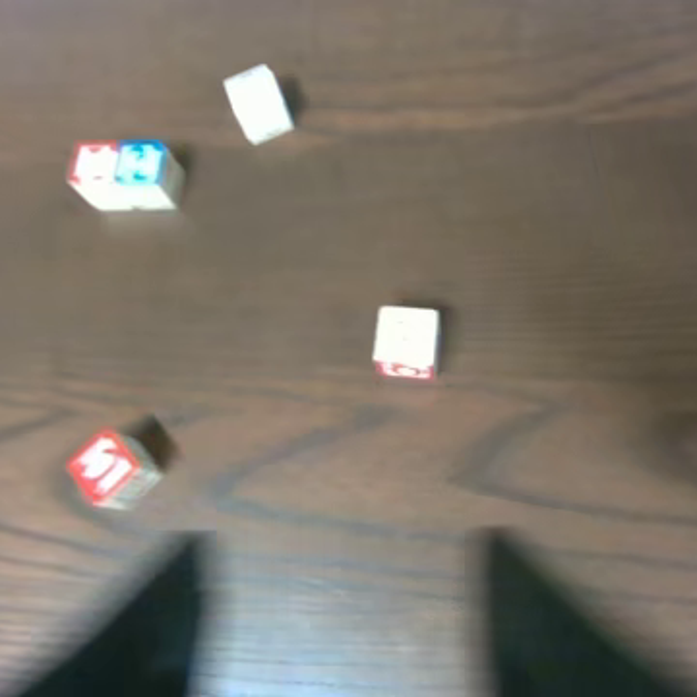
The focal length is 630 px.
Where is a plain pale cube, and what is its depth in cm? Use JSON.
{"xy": [260, 109], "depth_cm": 40.2}
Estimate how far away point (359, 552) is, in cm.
32.4
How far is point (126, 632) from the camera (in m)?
0.066
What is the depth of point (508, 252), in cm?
36.1
